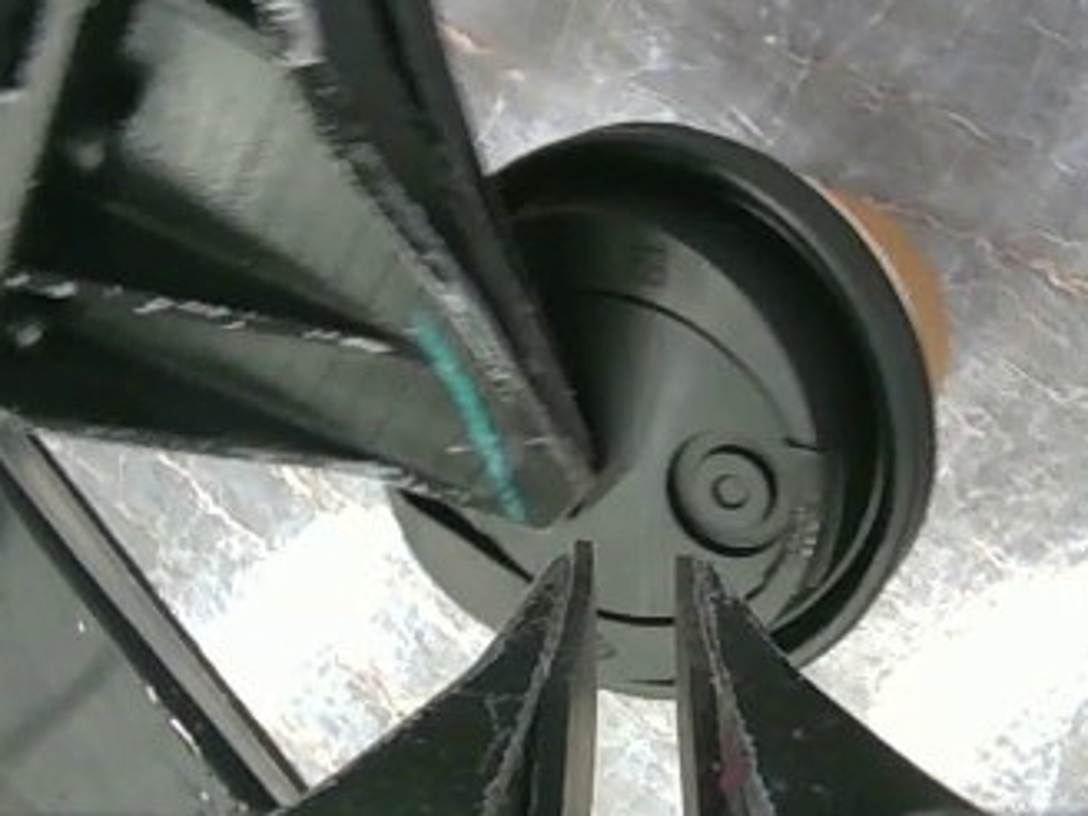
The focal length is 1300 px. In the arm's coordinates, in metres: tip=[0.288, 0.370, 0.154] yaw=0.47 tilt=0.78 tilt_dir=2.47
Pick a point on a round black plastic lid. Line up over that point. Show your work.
Round black plastic lid: at (741, 353)
Going straight down, the gripper lands at: (724, 519)
Error right in the picture ≈ 0.002 m
Error up in the picture ≈ 0.022 m
Picture right, in the arm's axes = (cos(yaw), sin(yaw)) = (cos(0.47), sin(0.47)) = (0.892, 0.453)
Picture up, in the arm's axes = (-sin(yaw), cos(yaw)) = (-0.453, 0.892)
Move = error right × picture right + error up × picture up = 0.002 × (0.892, 0.453) + 0.022 × (-0.453, 0.892) = (-0.008, 0.021) m
Goal = tip + move = (0.288, 0.370) + (-0.008, 0.021) = (0.280, 0.391) m
Distance to move = √((-0.008)² + 0.021²) = 0.022 m
Lined up already (within 0.02 m)? 0.022 ≥ 0.02, so no
